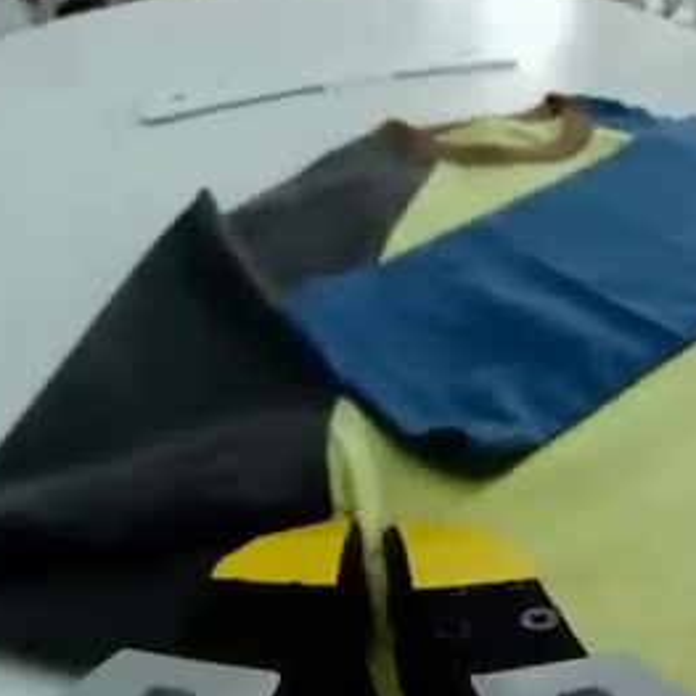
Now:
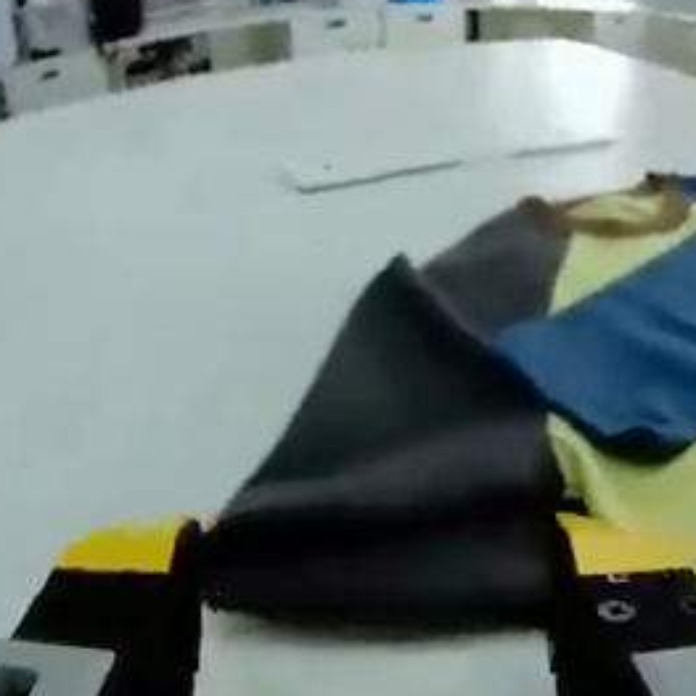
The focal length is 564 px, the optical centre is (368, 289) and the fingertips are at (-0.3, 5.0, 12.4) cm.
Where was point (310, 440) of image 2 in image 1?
[45, 429]
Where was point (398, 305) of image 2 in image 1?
[192, 255]
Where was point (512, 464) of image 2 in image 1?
[267, 474]
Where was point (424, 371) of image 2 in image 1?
[201, 340]
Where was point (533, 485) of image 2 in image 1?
[285, 506]
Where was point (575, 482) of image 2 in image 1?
[345, 505]
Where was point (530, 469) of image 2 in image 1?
[289, 483]
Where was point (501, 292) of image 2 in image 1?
[325, 235]
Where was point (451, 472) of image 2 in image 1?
[191, 480]
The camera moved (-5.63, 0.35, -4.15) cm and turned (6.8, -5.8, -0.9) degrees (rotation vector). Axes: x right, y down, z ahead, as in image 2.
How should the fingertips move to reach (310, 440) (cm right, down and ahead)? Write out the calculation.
Same point in image 1: (45, 429)
Lens distortion: too large to triangulate
Estimated depth ≈ 17.6 cm
Right of the camera = (x - centre x) * depth / focal length = (310 - 368) * 17.6 / 564 = -1.8 cm
Down from the camera = (y - centre y) * depth / focal length = (440 - 289) * 17.6 / 564 = 4.7 cm
Offset = (right, down, depth) - fingertips = (-1.8, 4.7, 17.6) - (-0.3, 5.0, 12.4) = (-1.5, -0.3, 5.2) cm
Between the fingers? no
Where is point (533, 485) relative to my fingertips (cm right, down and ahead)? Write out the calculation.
Same point in image 1: (285, 506)
Lens distortion: too large to triangulate
Estimated depth ≈ 15.6 cm
Right of the camera ≈ 4.9 cm
Down from the camera ≈ 5.8 cm
Offset = (right, down, depth) - fingertips = (4.9, 5.8, 15.6) - (-0.3, 5.0, 12.4) = (5.2, 0.8, 3.2) cm
Between the fingers? no
